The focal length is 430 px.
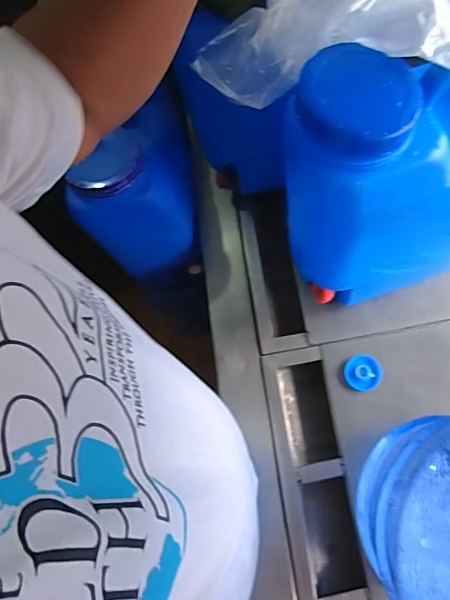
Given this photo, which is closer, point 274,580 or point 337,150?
point 337,150

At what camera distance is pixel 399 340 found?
695 mm

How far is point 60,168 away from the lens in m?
0.380

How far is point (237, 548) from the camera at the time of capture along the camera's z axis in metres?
0.350

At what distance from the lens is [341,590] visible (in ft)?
2.106

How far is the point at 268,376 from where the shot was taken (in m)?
0.741

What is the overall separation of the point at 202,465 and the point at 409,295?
54.4 cm

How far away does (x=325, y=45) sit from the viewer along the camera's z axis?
1.271 ft

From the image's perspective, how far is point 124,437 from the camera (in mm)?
298

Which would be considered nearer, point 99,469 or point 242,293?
point 99,469

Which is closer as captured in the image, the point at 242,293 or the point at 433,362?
the point at 433,362

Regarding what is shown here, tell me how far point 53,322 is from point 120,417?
2.96 inches

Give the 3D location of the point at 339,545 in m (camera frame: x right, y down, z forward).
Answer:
(0.190, 0.382, 0.681)

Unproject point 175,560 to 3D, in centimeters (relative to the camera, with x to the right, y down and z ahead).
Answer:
(-2.5, 15.9, 28.8)

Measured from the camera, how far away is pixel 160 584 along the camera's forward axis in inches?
10.85

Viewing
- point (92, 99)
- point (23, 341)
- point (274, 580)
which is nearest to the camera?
point (23, 341)

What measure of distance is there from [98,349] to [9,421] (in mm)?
77

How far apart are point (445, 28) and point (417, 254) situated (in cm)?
29.4

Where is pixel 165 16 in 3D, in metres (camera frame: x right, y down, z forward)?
(-0.040, -0.212, 0.315)

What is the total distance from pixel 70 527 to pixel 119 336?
127mm

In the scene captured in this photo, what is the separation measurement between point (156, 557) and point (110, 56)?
1.143 feet

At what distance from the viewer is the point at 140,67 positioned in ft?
1.096

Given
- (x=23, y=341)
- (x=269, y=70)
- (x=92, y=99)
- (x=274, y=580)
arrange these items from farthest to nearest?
1. (x=274, y=580)
2. (x=269, y=70)
3. (x=92, y=99)
4. (x=23, y=341)
